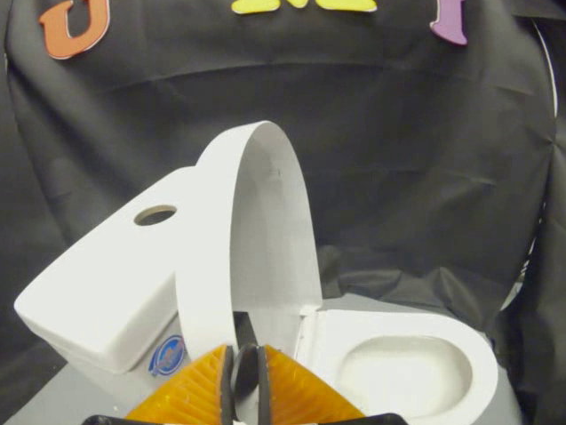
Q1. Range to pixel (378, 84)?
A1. 68.0 cm.

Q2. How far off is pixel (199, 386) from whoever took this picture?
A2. 9.0 cm.

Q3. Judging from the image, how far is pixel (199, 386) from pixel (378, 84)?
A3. 82.1 cm.

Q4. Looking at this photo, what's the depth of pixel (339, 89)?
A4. 69.4 cm.

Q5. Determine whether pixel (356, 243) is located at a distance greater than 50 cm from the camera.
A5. Yes.

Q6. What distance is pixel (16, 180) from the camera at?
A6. 59.5 cm.

